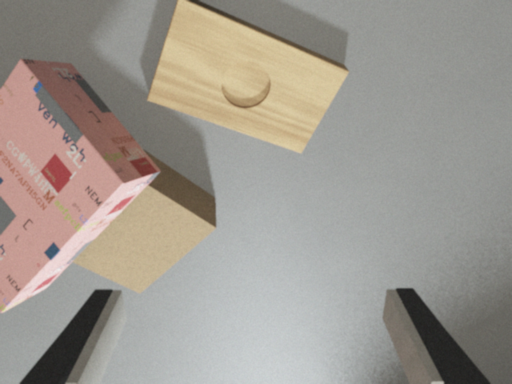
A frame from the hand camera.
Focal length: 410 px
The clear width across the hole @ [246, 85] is 3.1 cm.
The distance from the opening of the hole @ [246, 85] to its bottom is 0.3 cm.
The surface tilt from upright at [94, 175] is 57 degrees.
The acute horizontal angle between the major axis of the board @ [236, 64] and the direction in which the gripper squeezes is 24 degrees.
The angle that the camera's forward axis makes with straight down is 38 degrees.
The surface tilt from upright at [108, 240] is 90 degrees.
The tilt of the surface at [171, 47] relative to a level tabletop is 0 degrees.
